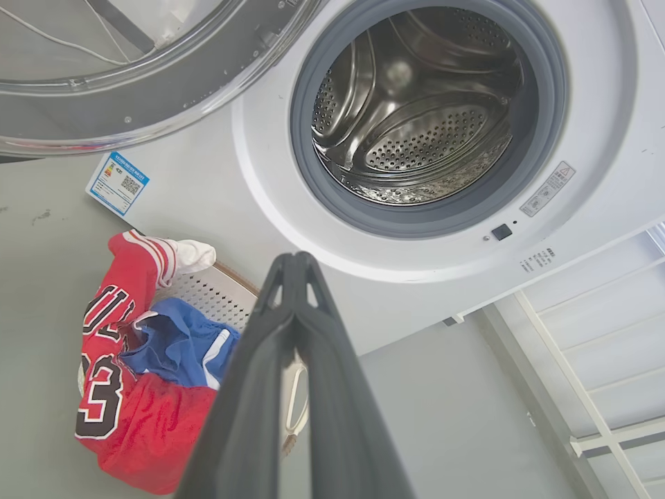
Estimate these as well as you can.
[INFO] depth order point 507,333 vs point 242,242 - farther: point 507,333
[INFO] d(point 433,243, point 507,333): 55.8 inches
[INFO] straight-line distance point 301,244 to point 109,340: 12.0 inches
